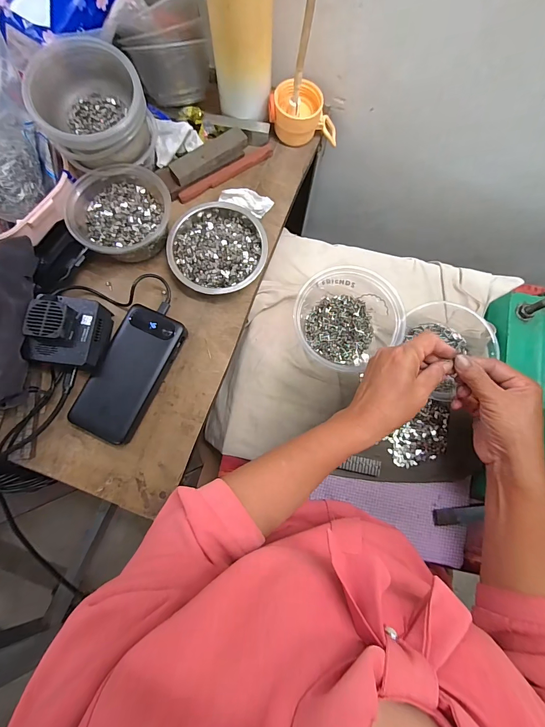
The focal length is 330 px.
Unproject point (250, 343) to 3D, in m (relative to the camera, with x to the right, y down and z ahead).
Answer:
(-0.031, -0.028, 0.459)

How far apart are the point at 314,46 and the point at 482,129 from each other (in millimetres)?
255

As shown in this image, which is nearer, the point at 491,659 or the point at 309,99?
the point at 491,659

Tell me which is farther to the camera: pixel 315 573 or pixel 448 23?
pixel 448 23

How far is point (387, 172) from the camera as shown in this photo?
1.929 ft

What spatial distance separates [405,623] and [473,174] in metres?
0.613

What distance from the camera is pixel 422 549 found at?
40.2 centimetres

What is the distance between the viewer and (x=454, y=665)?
0.217 meters

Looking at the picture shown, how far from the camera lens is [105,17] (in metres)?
0.394

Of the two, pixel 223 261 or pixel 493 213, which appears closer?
pixel 223 261

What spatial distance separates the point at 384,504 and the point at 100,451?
348 mm

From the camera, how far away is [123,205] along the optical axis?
394mm

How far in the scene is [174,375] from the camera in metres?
0.412

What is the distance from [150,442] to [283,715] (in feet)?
0.945

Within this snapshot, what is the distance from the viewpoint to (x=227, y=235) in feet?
1.382

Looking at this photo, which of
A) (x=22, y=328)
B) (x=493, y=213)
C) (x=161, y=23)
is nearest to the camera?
(x=22, y=328)

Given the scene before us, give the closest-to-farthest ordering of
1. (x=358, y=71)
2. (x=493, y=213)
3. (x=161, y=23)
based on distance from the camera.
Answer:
(x=161, y=23)
(x=358, y=71)
(x=493, y=213)

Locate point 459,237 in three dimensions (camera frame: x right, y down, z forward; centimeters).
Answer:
(36.9, -24.8, 65.6)

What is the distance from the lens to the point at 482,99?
16.89 inches

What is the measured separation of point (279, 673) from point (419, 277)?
0.476 metres

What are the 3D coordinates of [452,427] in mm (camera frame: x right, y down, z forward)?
(227, 81, 419)

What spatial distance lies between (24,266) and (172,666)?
1.363 feet

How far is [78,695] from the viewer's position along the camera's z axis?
15.3 cm
